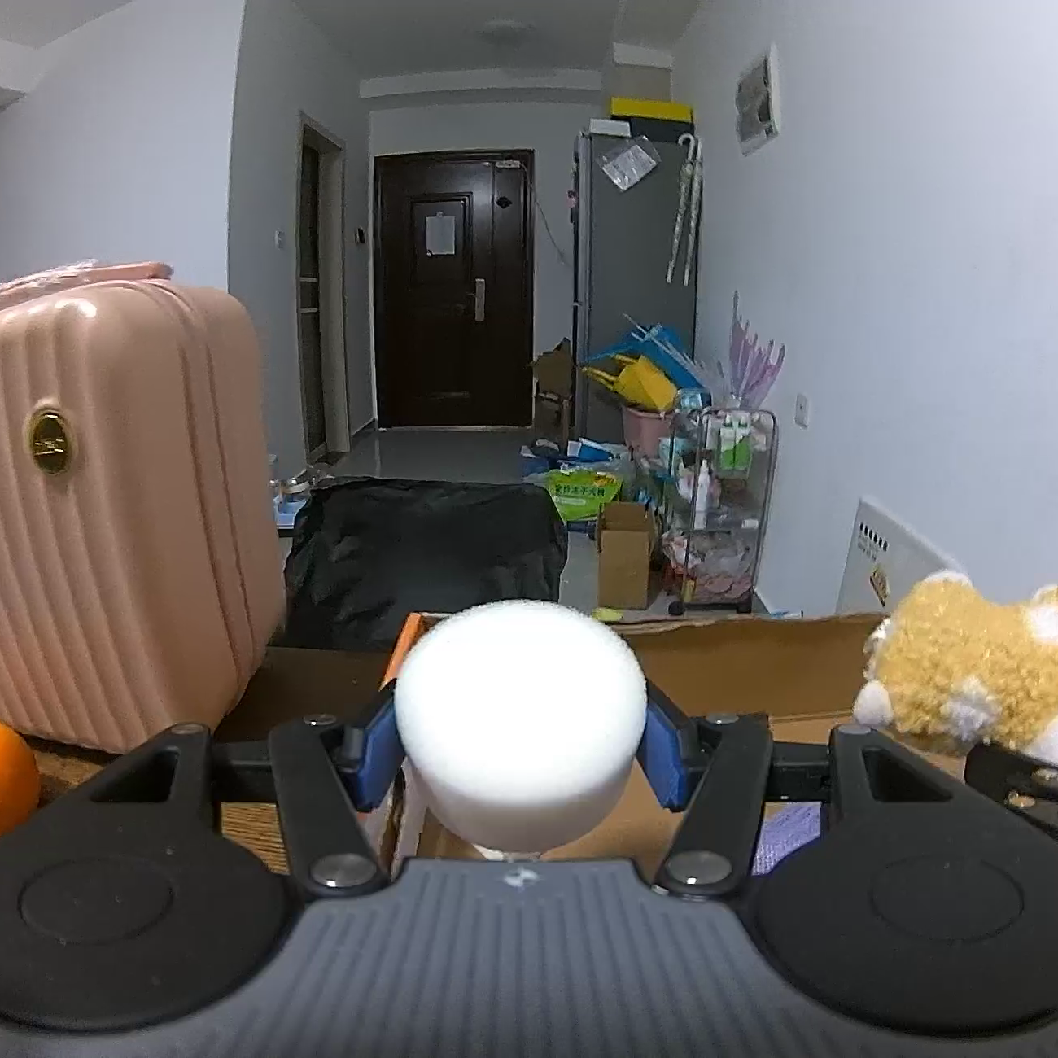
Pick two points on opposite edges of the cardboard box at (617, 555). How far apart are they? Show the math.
Actual size ≈ 16.5 cm
Endpoints: (598, 555), (649, 555)
Apparent size = 649 − 598 = 51 px
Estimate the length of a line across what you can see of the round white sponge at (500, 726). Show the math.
Actual size ≈ 5.1 cm
Endpoints: (398, 726), (643, 726)
Apparent size = 643 − 398 = 245 px
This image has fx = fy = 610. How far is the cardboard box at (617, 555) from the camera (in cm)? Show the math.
Depth = focal length × actual size ÷ apparent size = 610 × 16.5 ÷ 51 = 197.4 cm
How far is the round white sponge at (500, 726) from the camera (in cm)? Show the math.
Depth = focal length × actual size ÷ apparent size = 610 × 5.1 ÷ 245 = 12.7 cm
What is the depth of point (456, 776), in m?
0.111
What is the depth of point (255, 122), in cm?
201.3
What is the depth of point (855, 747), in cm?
8.7
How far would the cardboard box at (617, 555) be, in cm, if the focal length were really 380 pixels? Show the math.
Depth = focal length × actual size ÷ apparent size = 380 × 16.5 ÷ 51 = 122.9 cm
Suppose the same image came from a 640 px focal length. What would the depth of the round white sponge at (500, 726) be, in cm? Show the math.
Depth = focal length × actual size ÷ apparent size = 640 × 5.1 ÷ 245 = 13.3 cm
